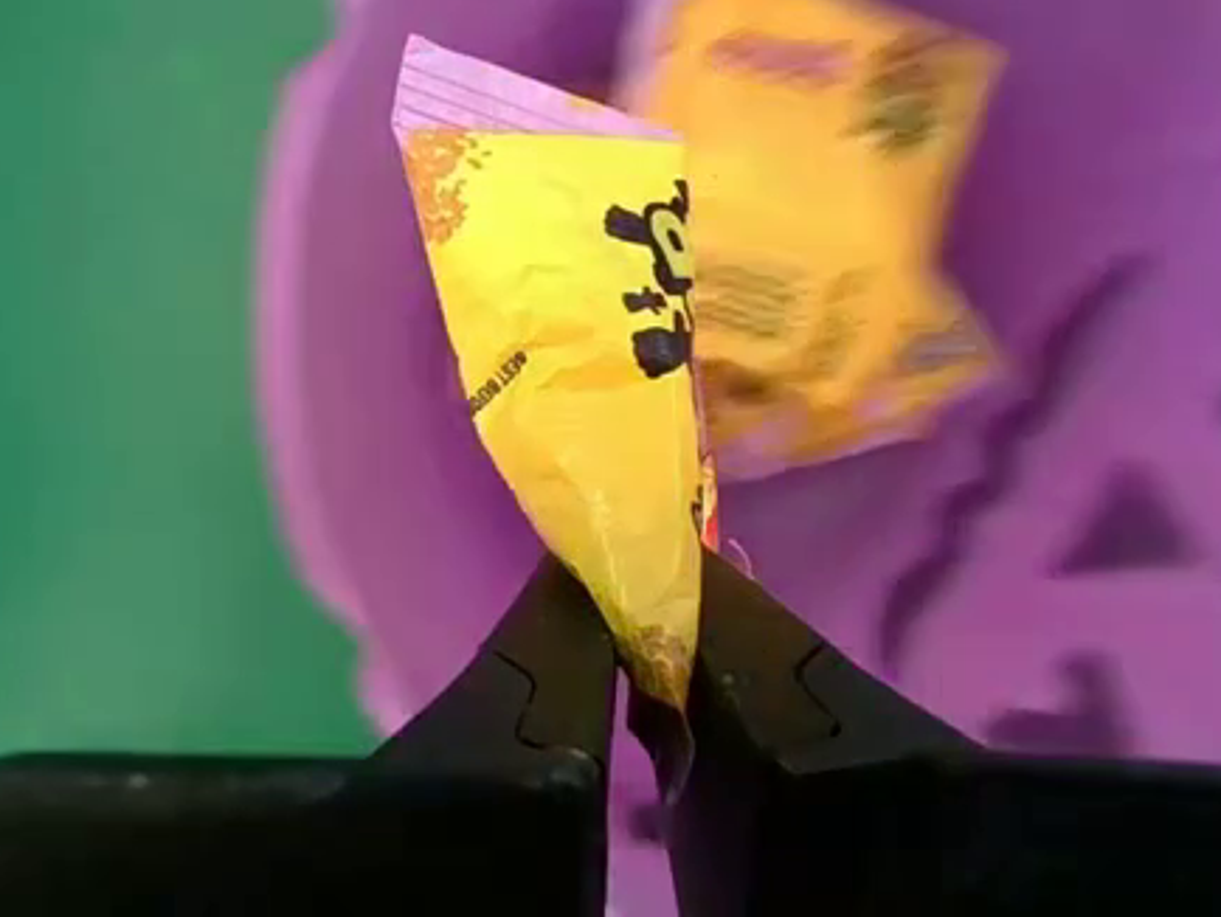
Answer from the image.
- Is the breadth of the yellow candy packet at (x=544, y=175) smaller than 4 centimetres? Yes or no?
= Yes.
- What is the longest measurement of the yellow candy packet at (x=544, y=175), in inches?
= 2.5
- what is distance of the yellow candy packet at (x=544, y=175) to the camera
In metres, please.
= 0.088
